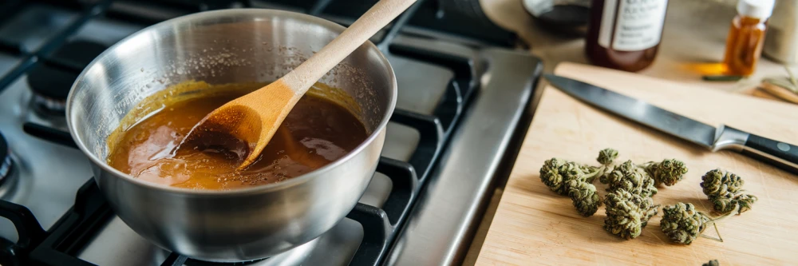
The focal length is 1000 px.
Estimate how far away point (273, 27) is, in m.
0.708
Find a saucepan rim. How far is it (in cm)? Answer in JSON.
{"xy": [253, 188], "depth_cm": 54.0}
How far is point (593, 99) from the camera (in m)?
0.759
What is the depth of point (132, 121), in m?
0.718
